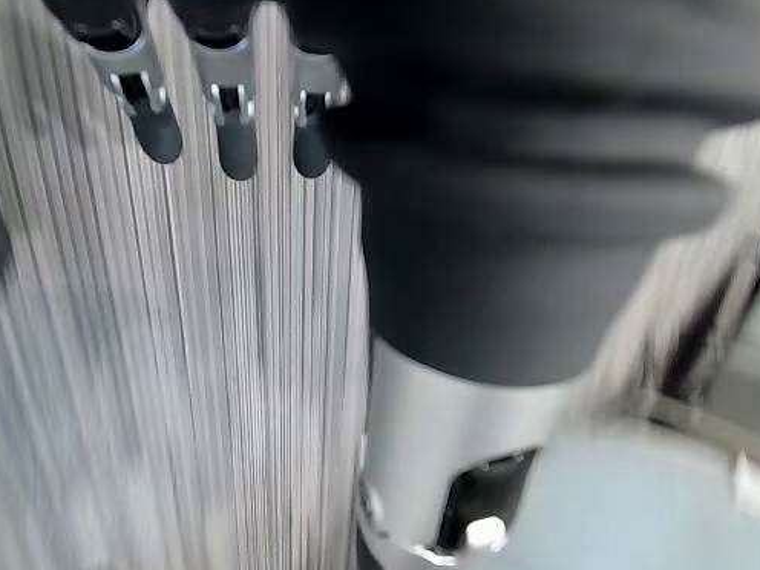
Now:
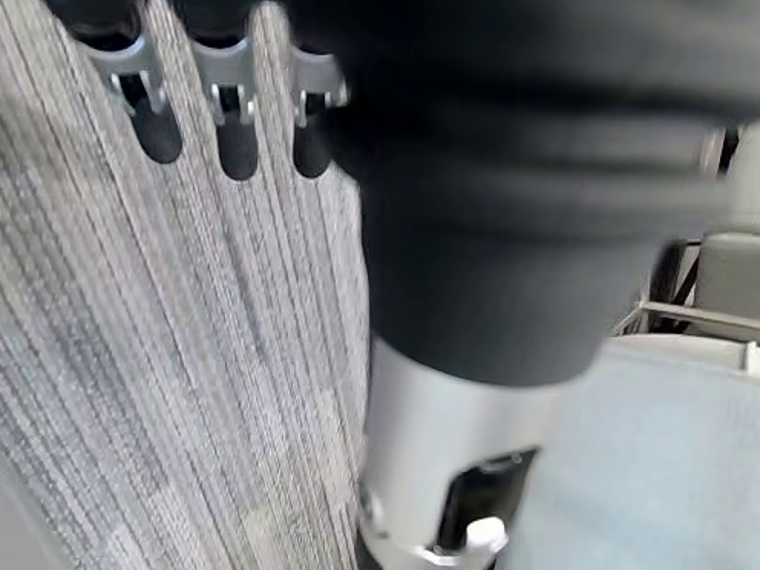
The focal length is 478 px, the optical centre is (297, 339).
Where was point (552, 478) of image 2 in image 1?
[517, 550]
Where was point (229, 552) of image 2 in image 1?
[184, 543]
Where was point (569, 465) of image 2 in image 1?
[537, 541]
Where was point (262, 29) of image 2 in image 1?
hidden
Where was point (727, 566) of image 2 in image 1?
out of view
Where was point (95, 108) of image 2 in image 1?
hidden
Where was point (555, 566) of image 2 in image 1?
out of view
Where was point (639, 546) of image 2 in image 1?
out of view
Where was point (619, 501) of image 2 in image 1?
out of view
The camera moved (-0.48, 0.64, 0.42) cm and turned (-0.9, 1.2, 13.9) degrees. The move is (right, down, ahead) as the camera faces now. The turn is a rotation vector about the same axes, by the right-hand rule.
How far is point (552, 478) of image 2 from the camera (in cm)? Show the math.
Same point in image 1: (517, 550)
Lens distortion: small
Corrected for the turn = (517, 550) rotated by (0.9, -1.2, -13.9) degrees = (546, 482)
Parallax in x = 546 - 552 = -6 px, too small to triangulate
Depth: about 63.4 cm
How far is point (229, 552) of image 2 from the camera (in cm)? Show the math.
Same point in image 1: (184, 543)
Lens distortion: small
Corrected for the turn = (184, 543) rotated by (0.9, -1.2, -13.9) degrees = (226, 557)
Parallax in y = 557 - 552 = 5 px, too small to triangulate
Depth: about 53.4 cm
